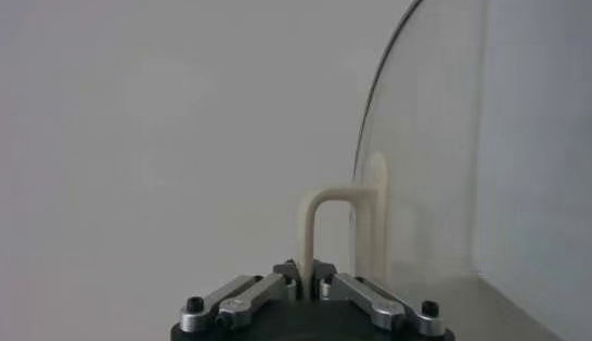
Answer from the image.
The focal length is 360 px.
**Question:** Kindly provide the distance between pixel (277, 176) and pixel (291, 199). [cm] Leave out the unit.
**Answer:** 4.4

**Question:** Kindly provide the distance between pixel (231, 131) and pixel (206, 171). [cm] Leave out the unit.
**Answer:** 7.6

**Question:** Kindly provide the distance between pixel (227, 7) and pixel (317, 223). [cm] Leave out the unit.
**Answer:** 36.7

**Question:** Distance of pixel (206, 171) from the lens? [cm] Leave out the unit.
**Answer:** 58.2

**Question:** Guess how far pixel (231, 131) is from the lens. [cm] Leave out the unit.
**Answer:** 57.2

